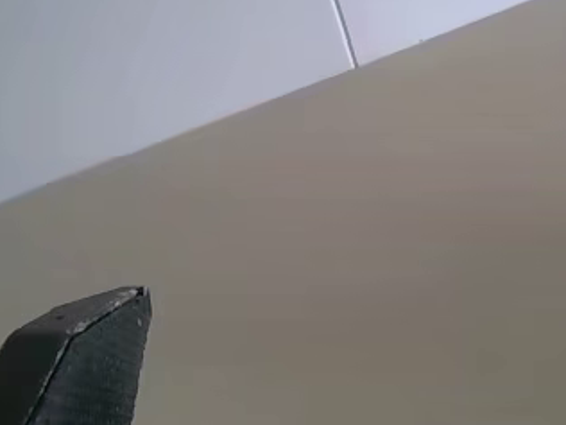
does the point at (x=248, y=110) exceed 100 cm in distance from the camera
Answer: No.
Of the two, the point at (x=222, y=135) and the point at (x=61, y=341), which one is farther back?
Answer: The point at (x=222, y=135).
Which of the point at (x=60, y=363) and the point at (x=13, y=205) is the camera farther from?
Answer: The point at (x=13, y=205).
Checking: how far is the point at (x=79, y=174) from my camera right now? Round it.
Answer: 66 cm.
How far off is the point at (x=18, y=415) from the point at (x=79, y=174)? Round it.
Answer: 62 cm.
